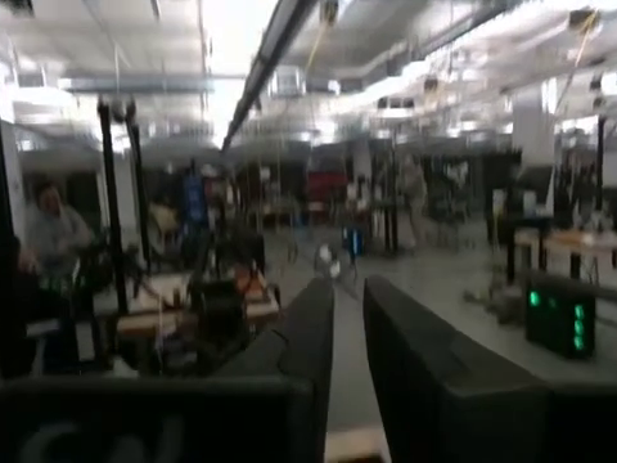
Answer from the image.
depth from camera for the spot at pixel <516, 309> Approximately 427 centimetres
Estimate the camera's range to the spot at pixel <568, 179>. Approximately 412 centimetres
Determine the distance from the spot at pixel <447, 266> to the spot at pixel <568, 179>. Approximately 212 centimetres
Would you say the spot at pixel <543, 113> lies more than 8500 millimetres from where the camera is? No
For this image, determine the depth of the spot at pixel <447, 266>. Approximately 587 centimetres
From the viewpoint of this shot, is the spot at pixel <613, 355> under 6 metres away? Yes
